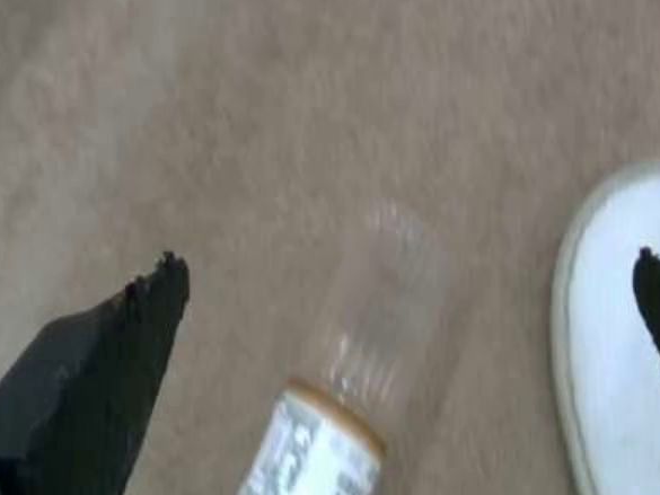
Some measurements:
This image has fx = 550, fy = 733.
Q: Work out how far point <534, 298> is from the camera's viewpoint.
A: Roughly 28.7 cm from the viewpoint.
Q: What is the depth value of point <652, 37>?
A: Its depth is about 33.0 cm.
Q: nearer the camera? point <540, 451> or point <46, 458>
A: Should be point <46, 458>.
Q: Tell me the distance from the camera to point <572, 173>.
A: 30.9 cm from the camera.
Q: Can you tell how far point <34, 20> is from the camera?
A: 43.4 cm from the camera.
